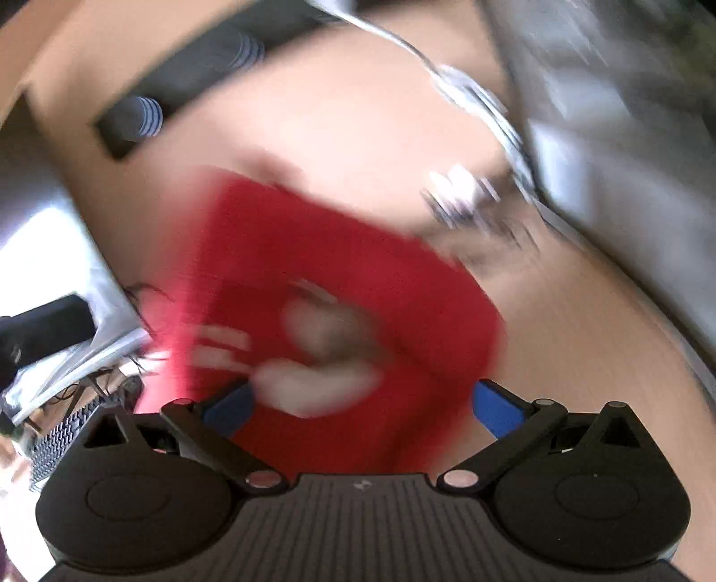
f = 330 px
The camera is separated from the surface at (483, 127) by 0.31 m.
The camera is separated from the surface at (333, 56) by 0.27 m.
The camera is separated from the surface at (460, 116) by 0.31 m.
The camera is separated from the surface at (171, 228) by 0.39 m.
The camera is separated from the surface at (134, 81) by 0.25 m.
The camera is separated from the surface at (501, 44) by 0.20 m.
